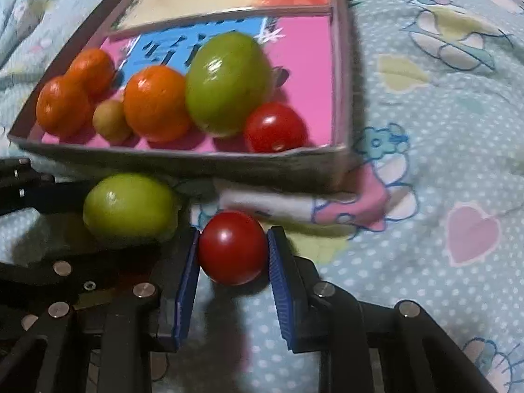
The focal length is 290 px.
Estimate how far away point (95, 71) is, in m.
0.184
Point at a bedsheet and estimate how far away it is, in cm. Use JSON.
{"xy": [448, 160], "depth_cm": 11.1}
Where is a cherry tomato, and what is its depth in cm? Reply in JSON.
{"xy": [232, 247], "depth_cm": 10.5}
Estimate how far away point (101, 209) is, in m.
0.124
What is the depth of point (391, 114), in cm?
13.7
